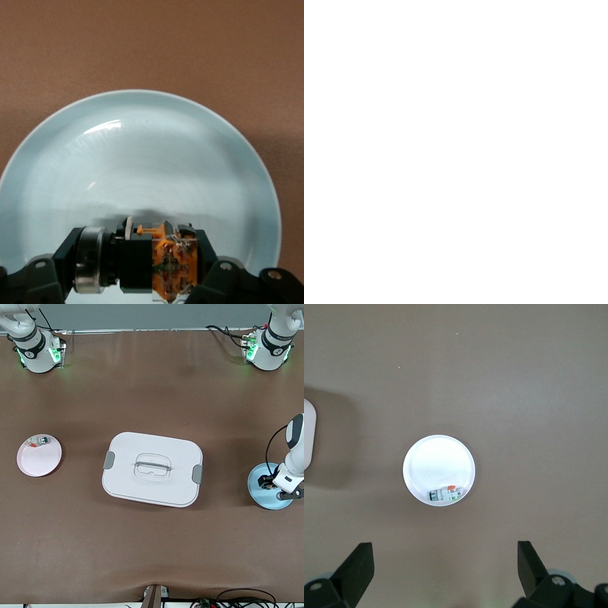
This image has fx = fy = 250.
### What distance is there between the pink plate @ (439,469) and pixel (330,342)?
~16.7 in

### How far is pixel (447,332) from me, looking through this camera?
~23.9 in

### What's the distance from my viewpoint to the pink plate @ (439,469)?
~25.2 in

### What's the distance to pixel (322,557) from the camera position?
~26.9 in

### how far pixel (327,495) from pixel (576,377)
~28.3 in

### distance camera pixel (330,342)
~24.5 in

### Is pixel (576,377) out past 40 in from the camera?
No

